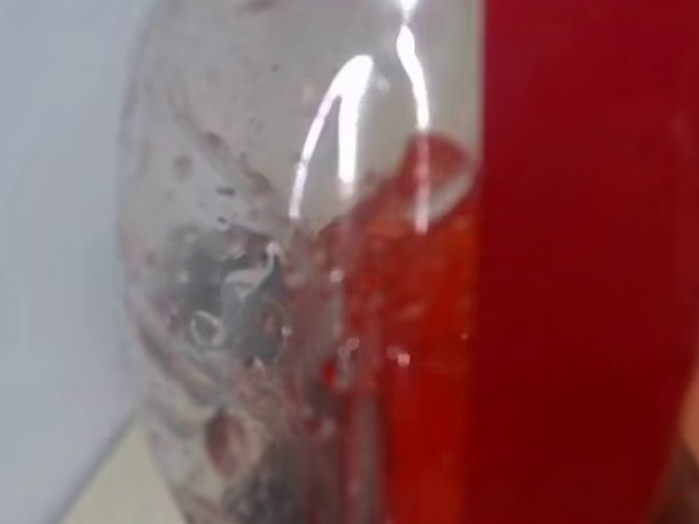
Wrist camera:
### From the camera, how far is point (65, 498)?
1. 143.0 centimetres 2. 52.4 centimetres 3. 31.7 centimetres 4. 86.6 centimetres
2

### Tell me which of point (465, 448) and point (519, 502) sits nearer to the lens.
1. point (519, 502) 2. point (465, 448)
1

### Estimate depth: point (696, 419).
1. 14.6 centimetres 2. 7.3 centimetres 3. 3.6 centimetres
1

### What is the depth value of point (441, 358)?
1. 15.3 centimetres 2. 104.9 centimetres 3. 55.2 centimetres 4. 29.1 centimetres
1

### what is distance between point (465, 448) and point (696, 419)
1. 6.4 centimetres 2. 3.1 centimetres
1

